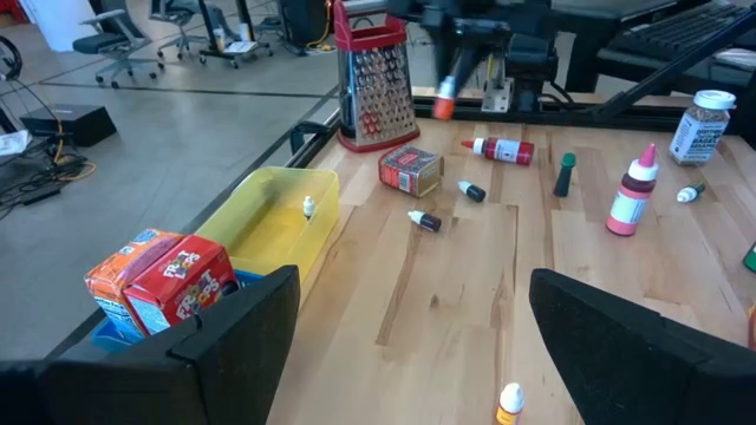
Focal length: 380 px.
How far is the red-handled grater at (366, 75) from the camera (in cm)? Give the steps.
True size ≈ 10.3 cm
Edge pixels: (340, 76), (408, 74)
Size in pixels = √((408 − 340)² + (76 − 74)²) = 68 px
Distance from the camera = focal length × true size ÷ size in pixels = 380 × 10.3 ÷ 68 = 57.6 cm
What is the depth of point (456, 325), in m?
0.358
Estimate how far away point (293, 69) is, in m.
2.928
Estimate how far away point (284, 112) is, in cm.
241.3
